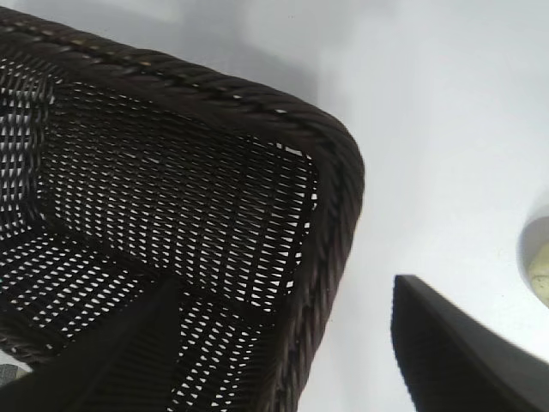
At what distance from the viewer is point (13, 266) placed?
32.6 cm

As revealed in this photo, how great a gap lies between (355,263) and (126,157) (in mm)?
208

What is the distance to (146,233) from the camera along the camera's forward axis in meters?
0.36

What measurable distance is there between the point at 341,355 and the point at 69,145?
0.28 meters

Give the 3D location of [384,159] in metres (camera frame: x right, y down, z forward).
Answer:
(0.083, -0.029, 0.342)

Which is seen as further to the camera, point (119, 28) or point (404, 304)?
point (119, 28)

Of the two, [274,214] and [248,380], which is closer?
[248,380]

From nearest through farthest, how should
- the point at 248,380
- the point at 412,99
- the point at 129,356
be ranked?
the point at 129,356
the point at 248,380
the point at 412,99

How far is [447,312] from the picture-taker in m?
0.10

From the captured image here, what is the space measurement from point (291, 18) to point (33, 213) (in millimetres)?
264

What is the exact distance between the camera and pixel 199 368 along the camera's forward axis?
286 mm

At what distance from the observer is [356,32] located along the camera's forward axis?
0.35 meters

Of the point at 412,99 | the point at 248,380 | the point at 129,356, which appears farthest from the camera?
the point at 412,99

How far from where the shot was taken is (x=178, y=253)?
35.7 centimetres

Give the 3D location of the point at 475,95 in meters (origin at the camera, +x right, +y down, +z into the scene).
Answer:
(0.145, -0.074, 0.326)

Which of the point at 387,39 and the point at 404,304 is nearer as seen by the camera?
the point at 404,304

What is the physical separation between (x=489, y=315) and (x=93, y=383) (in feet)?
1.04

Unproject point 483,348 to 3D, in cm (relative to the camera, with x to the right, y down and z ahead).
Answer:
(3.7, 2.7, 8.0)

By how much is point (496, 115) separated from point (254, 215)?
0.19m

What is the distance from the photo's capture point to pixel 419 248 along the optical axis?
0.34 meters

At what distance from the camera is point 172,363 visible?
11.4cm

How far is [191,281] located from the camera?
0.35 m

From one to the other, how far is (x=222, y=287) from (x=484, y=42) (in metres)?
0.27
